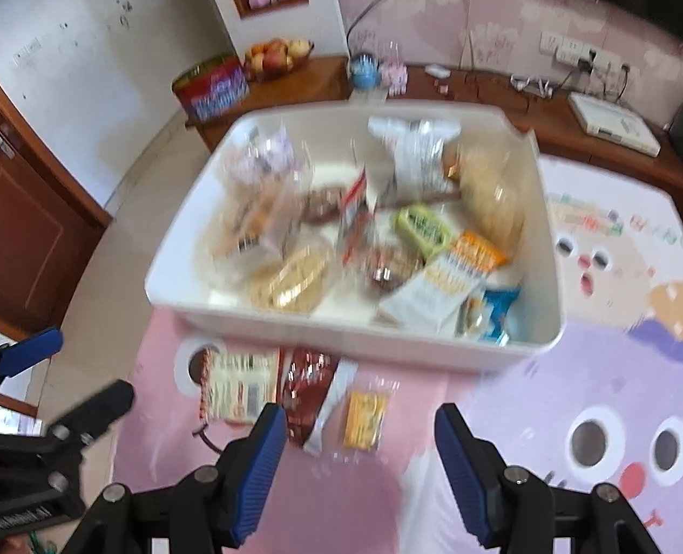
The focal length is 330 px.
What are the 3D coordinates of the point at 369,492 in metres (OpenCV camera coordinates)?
(0.020, 0.162, 0.210)

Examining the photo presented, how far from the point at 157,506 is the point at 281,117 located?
372mm

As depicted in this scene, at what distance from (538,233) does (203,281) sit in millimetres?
308

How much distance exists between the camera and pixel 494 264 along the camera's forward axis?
263 millimetres

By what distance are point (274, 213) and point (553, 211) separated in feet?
0.95

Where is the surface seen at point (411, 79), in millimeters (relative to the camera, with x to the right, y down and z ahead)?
(242, -746, 1052)

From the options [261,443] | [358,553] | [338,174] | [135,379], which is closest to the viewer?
[261,443]

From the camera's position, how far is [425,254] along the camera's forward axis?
0.28 m

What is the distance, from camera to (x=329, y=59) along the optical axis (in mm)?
1038

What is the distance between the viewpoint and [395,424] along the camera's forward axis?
0.23 m

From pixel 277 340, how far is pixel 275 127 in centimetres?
24.7

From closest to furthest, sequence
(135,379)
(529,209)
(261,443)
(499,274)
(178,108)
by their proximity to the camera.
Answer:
(261,443), (529,209), (499,274), (135,379), (178,108)

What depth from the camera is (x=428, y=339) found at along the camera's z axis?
18.0cm

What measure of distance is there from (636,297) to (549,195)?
0.15m

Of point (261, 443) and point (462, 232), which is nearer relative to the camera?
point (261, 443)

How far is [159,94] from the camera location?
1.81 m

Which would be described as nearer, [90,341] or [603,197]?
[603,197]

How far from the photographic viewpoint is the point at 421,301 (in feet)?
0.80

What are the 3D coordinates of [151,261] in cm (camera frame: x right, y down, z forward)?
(-88.5, -9.8, 136.4)

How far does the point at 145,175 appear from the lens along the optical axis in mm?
1821

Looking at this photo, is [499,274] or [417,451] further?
[499,274]

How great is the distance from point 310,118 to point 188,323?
25.7 centimetres

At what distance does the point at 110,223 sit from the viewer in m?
1.65
